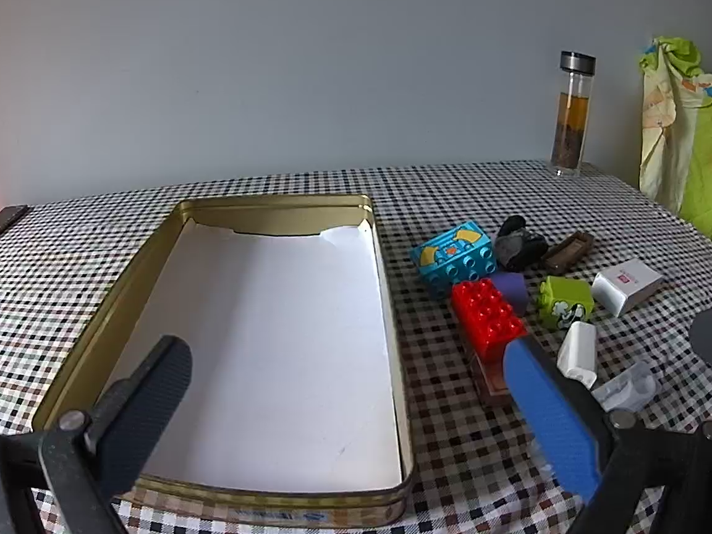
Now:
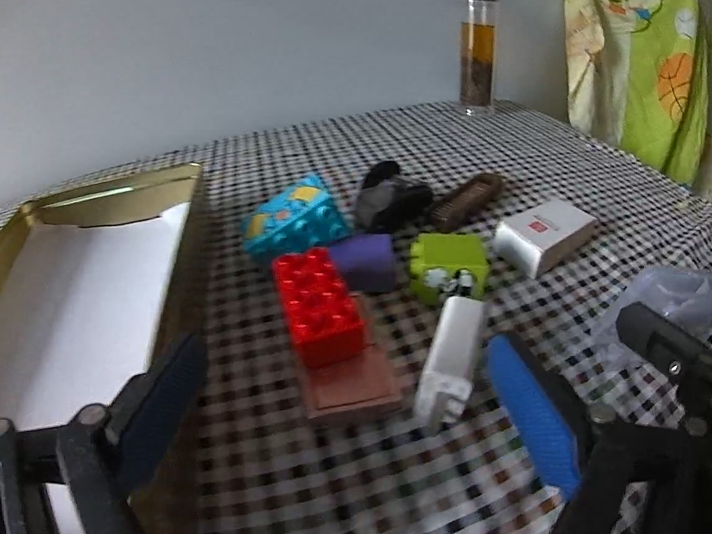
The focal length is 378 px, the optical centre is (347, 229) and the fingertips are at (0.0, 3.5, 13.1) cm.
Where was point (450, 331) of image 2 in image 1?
[579, 343]
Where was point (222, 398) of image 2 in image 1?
[412, 385]
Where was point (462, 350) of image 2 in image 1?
[588, 355]
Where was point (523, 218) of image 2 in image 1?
[613, 271]
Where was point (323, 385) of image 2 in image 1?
[495, 376]
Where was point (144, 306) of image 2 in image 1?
[335, 309]
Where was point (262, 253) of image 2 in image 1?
[436, 278]
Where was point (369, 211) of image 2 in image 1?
[507, 254]
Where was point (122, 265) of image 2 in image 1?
[295, 272]
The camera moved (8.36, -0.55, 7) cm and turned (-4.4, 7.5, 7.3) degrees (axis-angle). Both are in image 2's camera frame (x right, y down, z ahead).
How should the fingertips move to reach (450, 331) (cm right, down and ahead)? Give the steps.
In image 1: (579, 343)
Lens distortion: too large to triangulate
Estimated depth ≈ 15.5 cm
Right of the camera ≈ 4.4 cm
Down from the camera ≈ 4.4 cm
Offset = (right, down, depth) - fingertips = (4.4, 4.4, 15.5) - (0.0, 3.5, 13.1) = (4.4, 0.9, 2.4) cm
Between the fingers? no
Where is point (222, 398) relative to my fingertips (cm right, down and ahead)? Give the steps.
In image 1: (412, 385)
Lens distortion: too large to triangulate
Estimated depth ≈ 16.5 cm
Right of the camera ≈ -6.1 cm
Down from the camera ≈ 8.3 cm
Offset = (right, down, depth) - fingertips = (-6.1, 8.3, 16.5) - (0.0, 3.5, 13.1) = (-6.1, 4.8, 3.4) cm
Between the fingers? no
